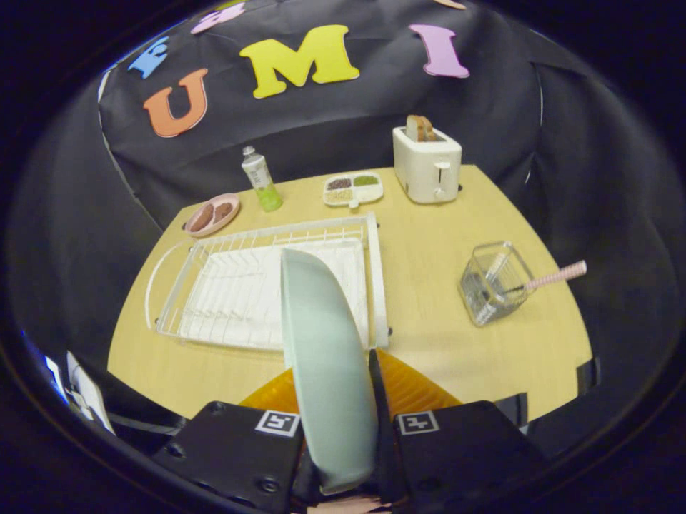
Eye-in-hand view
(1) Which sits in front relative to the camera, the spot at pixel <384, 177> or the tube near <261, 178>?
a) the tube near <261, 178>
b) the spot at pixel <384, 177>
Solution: a)
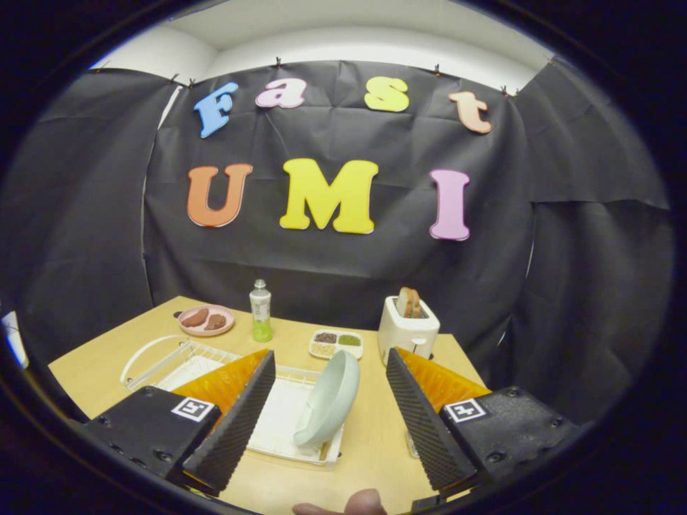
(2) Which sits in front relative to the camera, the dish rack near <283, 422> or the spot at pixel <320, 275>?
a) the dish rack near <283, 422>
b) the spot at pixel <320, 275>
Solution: a)
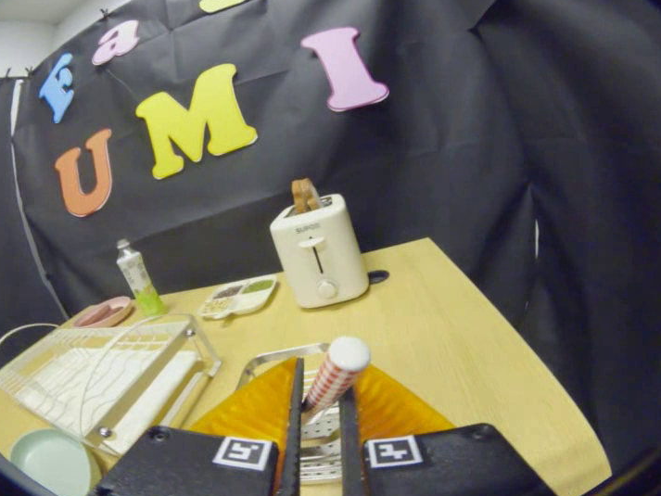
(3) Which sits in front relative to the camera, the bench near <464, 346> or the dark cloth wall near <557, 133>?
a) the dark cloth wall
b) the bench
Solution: b)
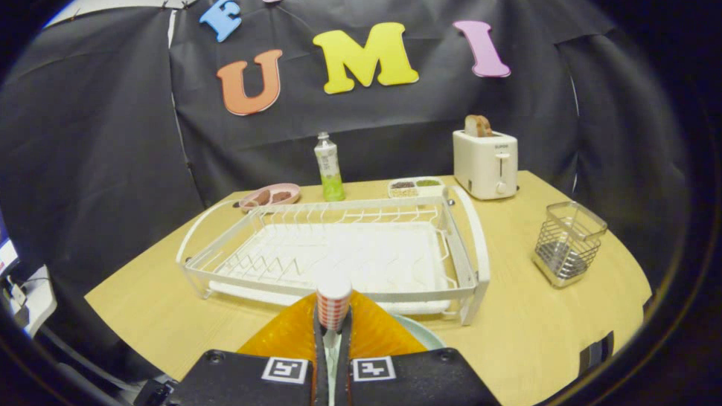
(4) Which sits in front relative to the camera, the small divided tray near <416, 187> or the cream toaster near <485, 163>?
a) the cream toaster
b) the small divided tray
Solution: a)
